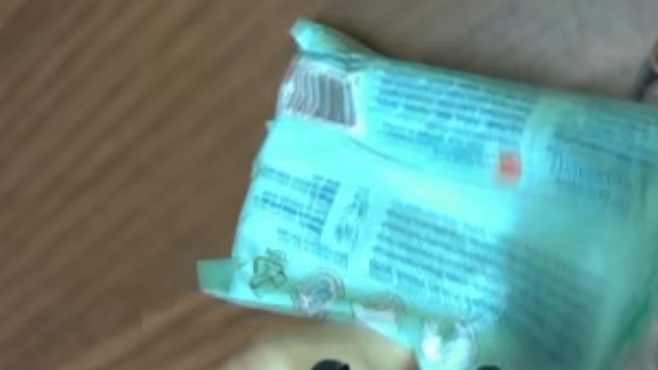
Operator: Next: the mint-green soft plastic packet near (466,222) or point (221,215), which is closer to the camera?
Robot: The mint-green soft plastic packet near (466,222)
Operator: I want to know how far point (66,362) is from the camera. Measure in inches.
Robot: Approx. 10.8 in
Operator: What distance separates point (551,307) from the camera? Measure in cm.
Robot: Approx. 15.7 cm
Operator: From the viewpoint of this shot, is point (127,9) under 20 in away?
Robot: Yes
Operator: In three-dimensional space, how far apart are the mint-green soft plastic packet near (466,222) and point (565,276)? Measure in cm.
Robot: Approx. 2.5 cm
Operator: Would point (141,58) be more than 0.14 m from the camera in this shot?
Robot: Yes
